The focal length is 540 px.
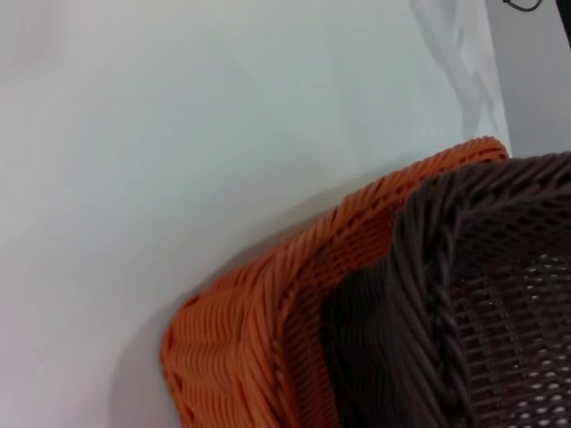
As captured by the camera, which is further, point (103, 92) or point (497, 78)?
point (497, 78)

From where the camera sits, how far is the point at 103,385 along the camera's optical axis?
242mm

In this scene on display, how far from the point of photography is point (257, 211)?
32.0 cm

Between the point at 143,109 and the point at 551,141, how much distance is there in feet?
1.98

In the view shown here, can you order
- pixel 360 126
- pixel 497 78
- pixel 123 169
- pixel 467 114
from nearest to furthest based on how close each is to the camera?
pixel 123 169
pixel 360 126
pixel 467 114
pixel 497 78

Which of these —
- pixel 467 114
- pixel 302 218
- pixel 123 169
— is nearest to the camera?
pixel 123 169

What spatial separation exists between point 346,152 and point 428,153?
13.0cm

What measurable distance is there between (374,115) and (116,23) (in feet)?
0.73

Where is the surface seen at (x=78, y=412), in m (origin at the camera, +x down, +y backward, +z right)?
(0.084, -0.233, -0.091)

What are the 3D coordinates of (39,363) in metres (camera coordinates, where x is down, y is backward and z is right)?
(0.060, -0.221, -0.102)

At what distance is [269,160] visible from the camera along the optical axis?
1.080 feet

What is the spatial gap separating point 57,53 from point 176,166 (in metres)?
0.07

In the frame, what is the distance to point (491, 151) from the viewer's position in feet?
1.26

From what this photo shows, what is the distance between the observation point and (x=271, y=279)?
0.20m

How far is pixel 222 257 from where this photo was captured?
0.976ft

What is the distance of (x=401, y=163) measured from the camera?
0.45 m

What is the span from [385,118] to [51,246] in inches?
11.35

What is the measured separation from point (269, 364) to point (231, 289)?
5.2cm

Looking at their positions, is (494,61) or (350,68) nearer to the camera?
(350,68)

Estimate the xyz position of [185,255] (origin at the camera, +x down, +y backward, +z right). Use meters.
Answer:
(0.021, -0.278, -0.055)

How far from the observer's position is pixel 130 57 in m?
0.26

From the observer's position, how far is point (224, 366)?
8.16 inches

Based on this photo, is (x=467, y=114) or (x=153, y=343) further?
(x=467, y=114)
